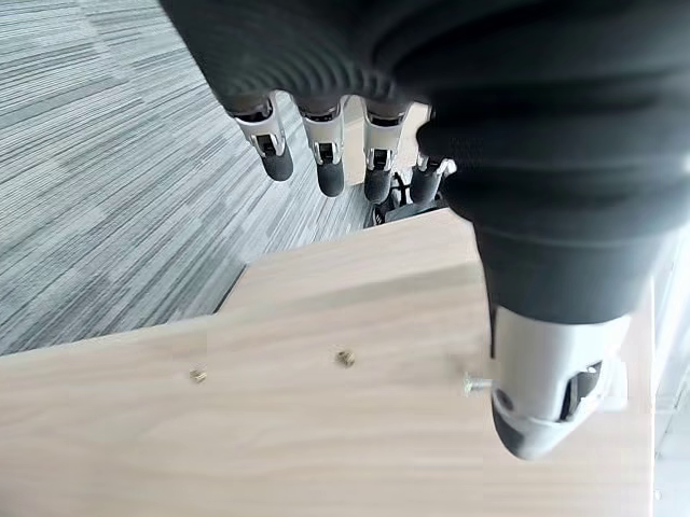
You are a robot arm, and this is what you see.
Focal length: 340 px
[request] How far off is pixel (537, 392) from whoever took this picture?
A. 2.4 cm
B. 1.4 cm
C. 7.1 cm
D. 4.1 cm
[reply] C
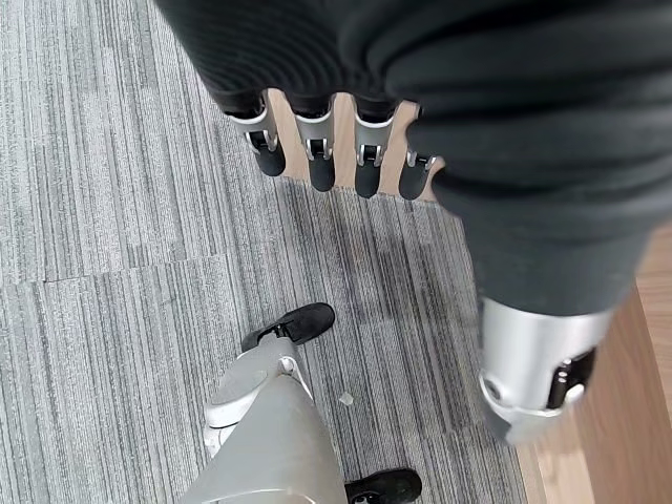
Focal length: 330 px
[request] How far off is pixel (29, 238) from whoever took this picture?
A. 28.6 cm
B. 7.4 cm
C. 56.4 cm
D. 14.6 cm
[reply] C
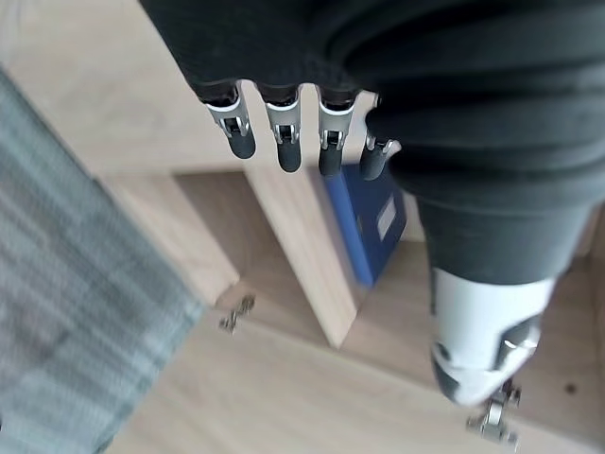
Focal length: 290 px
[request] How far off is pixel (78, 359) from whoever took this picture?
A. 37.7 cm
B. 58.9 cm
C. 24.1 cm
D. 92.0 cm
[reply] B
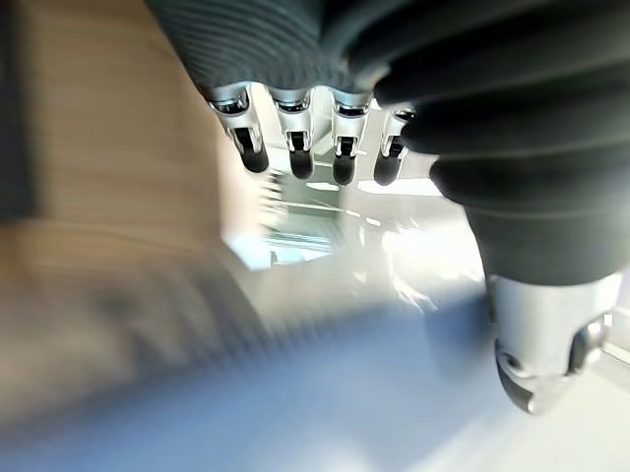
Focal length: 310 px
[request] How far off is pixel (52, 416) from whoever took this picture?
A. 18.3 cm
B. 5.3 cm
C. 2.9 cm
D. 9.9 cm
[reply] A
